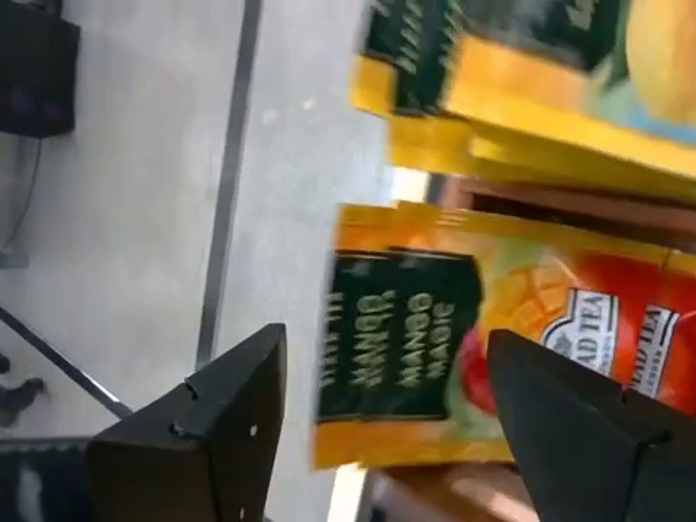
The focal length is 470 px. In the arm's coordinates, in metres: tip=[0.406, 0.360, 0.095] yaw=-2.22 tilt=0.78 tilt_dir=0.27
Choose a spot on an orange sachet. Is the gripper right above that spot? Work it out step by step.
Orange sachet: at (535, 326)
Where the gripper would land: (399, 347)
Offset right in the picture ≈ 0.023 m
Offset up in the picture ≈ 0.004 m
Picture right, in the arm's axes = (cos(yaw), sin(yaw)) = (cos(-2.22), sin(-2.22)) = (-0.605, -0.797)
Picture up, in the arm's axes = (-sin(yaw), cos(yaw)) = (0.797, -0.605)
Move = offset right × picture right + offset up × picture up = 0.023 × (-0.605, -0.797) + 0.004 × (0.797, -0.605) = (-0.011, -0.021) m
New position = tip + move = (0.406, 0.360) + (-0.011, -0.021) = (0.395, 0.339) m
Length of the move = √((-0.011)² + (-0.021)²) = 0.024 m
Lined up (within 0.02 m)? 0.024 ≥ 0.02, so no
